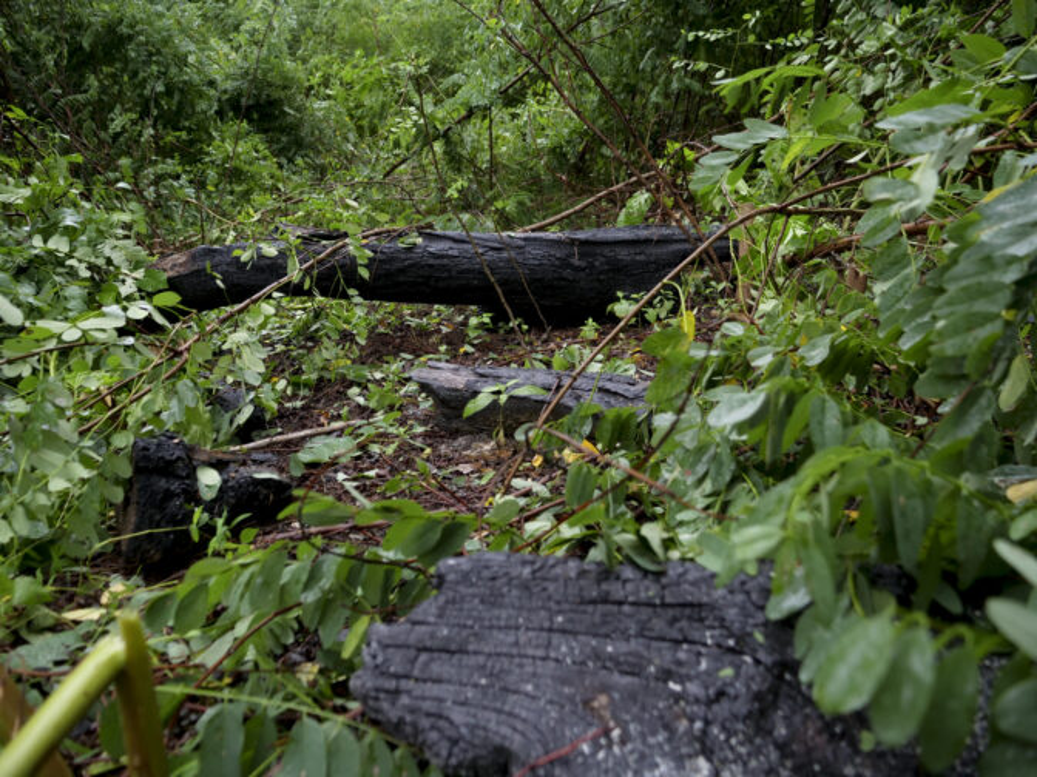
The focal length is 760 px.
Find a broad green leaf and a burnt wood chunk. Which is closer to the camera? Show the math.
Broad green leaf: pixel (949, 709), depth ≈ 40.6 cm
Burnt wood chunk: pixel (452, 269), depth ≈ 183.2 cm
Depths: 40.6 < 183.2
Closer: broad green leaf
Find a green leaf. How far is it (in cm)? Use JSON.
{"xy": [905, 689], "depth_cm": 39.8}
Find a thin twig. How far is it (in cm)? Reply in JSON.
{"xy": [295, 435], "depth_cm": 130.8}
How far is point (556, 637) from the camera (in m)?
0.573
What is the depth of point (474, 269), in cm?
183.9
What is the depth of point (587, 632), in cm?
57.1
